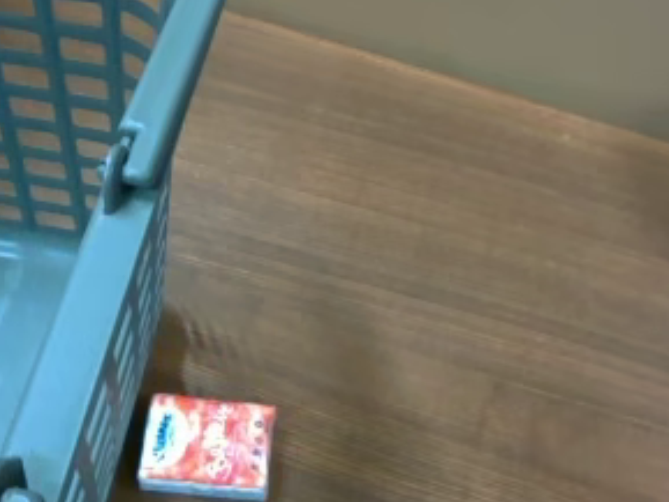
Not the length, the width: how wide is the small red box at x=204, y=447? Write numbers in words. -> seven centimetres
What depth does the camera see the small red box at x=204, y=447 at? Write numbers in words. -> forty-three centimetres
